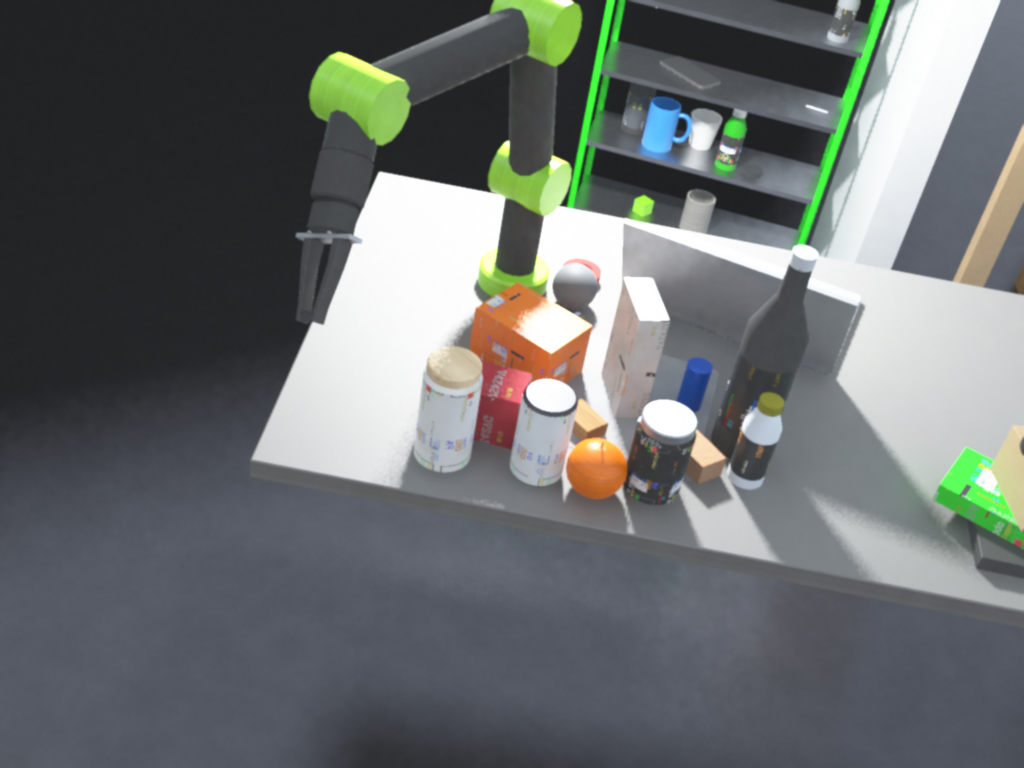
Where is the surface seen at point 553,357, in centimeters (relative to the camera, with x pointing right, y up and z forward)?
(5.3, 3.4, 157.5)

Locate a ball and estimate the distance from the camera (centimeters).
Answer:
[574, 286], 173.5 centimeters

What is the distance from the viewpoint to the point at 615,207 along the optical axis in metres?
3.072

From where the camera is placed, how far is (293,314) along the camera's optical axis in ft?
9.445

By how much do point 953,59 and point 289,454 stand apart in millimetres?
1654

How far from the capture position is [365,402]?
156.3 cm

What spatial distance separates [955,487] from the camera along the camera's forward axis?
1519 millimetres

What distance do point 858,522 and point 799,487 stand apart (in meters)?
0.084

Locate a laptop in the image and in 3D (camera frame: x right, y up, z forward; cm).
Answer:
(731, 289), at (29.8, 12.8, 165.7)

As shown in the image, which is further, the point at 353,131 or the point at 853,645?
the point at 853,645

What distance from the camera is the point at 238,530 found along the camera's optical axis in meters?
2.343

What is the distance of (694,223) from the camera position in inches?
118.07

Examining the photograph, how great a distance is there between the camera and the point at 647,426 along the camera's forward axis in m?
1.427

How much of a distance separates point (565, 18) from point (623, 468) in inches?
21.51

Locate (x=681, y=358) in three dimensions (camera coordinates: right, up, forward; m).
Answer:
(0.240, 0.036, 1.727)

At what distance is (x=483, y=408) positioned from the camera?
1501mm

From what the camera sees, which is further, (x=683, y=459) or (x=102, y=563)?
(x=102, y=563)

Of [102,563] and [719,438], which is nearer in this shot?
[719,438]

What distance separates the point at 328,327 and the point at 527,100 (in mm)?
408
